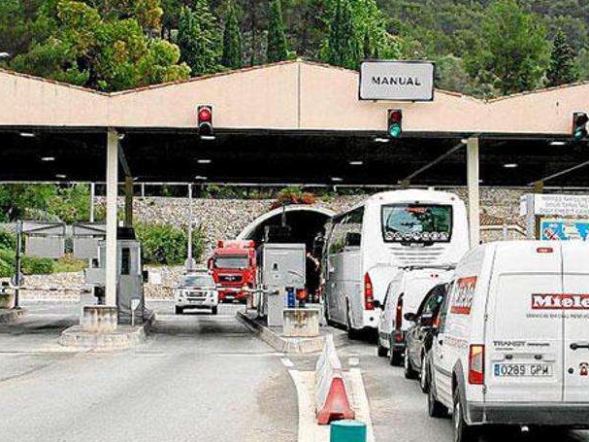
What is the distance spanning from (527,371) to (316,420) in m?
3.09

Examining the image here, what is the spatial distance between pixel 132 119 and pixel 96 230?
26.9ft

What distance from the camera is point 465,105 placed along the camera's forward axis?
2853cm

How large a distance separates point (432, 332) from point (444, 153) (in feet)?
62.8

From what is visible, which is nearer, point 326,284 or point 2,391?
point 2,391

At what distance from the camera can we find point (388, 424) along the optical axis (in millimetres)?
13852

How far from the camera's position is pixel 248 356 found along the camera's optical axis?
81.2ft

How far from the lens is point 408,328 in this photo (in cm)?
2047

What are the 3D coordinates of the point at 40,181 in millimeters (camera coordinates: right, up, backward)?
(-9699, 1518, -44843)

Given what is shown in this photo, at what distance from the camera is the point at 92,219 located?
6795 centimetres

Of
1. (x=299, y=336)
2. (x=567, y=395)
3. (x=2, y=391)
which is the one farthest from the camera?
(x=299, y=336)

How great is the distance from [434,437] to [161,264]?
62670 mm

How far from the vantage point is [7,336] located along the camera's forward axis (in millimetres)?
30836

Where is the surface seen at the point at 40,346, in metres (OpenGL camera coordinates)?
(-5.86, -2.89, -27.13)

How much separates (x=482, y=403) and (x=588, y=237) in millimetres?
12847

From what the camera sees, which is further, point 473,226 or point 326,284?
point 326,284

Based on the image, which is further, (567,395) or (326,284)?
(326,284)

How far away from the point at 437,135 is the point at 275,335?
21.2ft

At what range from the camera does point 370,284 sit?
27.9 meters

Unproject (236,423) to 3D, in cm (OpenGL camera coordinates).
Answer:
(-68, -234, -1371)

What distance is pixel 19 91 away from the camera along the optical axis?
27.4 metres

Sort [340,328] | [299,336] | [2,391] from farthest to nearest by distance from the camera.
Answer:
1. [340,328]
2. [299,336]
3. [2,391]

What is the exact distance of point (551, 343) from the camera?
1160 cm
